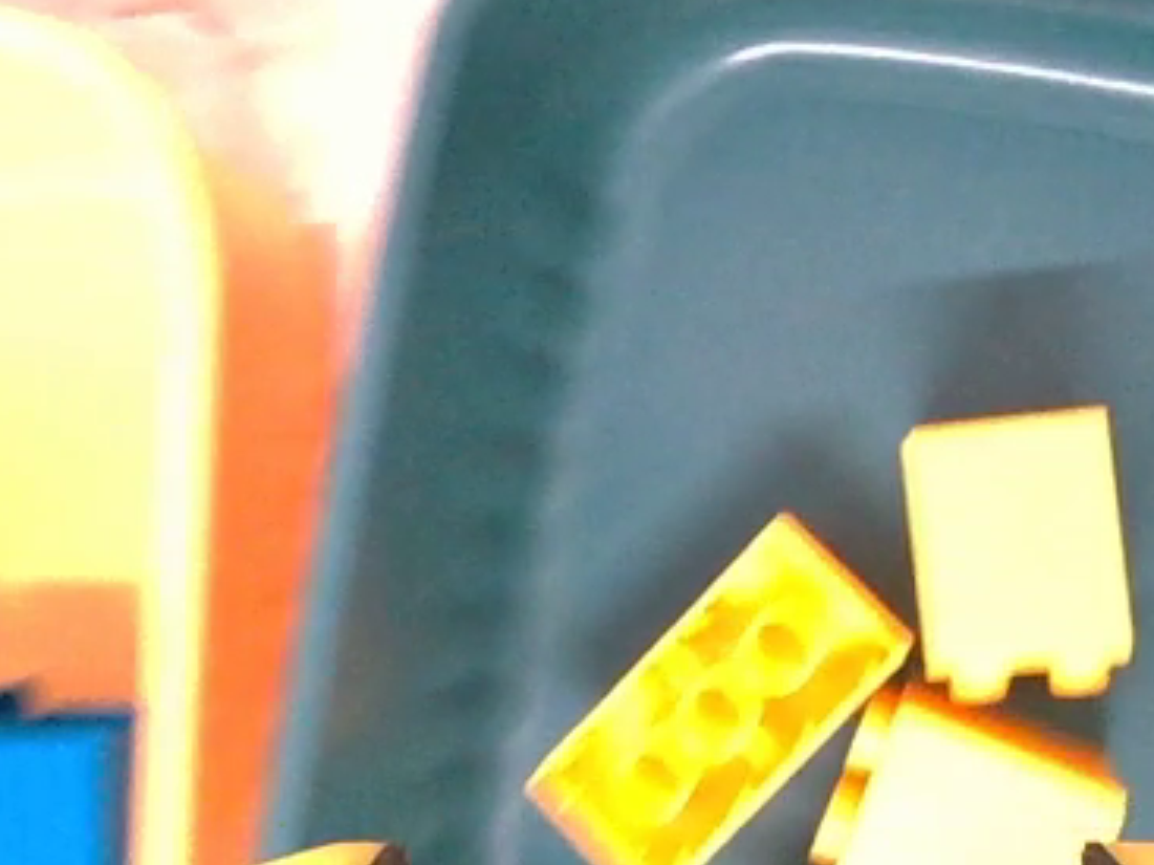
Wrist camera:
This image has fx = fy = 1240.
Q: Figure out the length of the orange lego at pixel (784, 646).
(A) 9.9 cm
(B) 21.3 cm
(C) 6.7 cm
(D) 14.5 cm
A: (C) 6.7 cm
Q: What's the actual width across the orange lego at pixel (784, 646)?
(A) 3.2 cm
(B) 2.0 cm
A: (A) 3.2 cm
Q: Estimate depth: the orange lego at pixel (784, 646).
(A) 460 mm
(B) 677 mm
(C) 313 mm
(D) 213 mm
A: (D) 213 mm
